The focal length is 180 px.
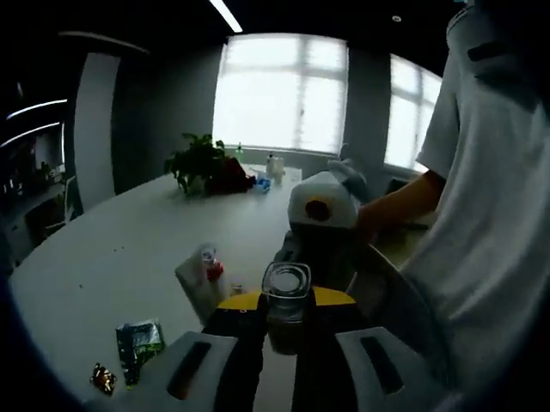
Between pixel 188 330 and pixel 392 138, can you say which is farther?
pixel 392 138

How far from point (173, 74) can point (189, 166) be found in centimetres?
241.3

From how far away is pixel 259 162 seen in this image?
7.855 feet

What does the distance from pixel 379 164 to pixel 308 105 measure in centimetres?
126.2

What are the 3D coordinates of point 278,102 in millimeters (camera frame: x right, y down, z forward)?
(-10, -1354, 2124)

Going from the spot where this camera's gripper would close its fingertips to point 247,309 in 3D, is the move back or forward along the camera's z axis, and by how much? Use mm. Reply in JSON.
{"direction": "back", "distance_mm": 44}

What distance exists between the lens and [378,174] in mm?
2260

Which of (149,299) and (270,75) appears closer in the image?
(149,299)

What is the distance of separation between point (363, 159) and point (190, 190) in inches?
83.90

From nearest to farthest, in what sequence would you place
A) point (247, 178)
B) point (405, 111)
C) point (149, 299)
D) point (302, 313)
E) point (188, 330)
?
point (302, 313), point (188, 330), point (149, 299), point (247, 178), point (405, 111)

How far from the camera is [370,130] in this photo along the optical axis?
206.5 cm

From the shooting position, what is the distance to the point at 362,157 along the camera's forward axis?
2.202 metres

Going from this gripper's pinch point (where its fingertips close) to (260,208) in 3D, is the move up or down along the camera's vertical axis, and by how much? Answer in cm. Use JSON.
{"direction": "up", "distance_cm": 3.7}

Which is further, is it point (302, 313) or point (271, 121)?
point (271, 121)

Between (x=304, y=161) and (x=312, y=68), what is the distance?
4.390 feet

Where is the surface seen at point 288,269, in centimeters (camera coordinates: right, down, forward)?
(0.6, 4.0, 10.9)

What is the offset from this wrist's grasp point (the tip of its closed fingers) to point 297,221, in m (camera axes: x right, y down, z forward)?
(0.023, -0.034, 0.072)

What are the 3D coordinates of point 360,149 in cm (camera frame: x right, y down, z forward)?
(108.7, -74.1, 216.9)

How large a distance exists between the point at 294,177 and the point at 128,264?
1337mm

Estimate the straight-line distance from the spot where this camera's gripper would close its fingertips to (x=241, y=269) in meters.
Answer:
0.373

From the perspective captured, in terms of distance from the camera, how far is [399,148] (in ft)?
6.919

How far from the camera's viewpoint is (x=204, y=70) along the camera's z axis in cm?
194.0

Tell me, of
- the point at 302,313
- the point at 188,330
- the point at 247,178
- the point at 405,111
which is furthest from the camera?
the point at 405,111

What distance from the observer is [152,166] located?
2457mm

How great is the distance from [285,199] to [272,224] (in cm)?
30.3

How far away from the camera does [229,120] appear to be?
7.387 feet

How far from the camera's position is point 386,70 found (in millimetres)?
1698
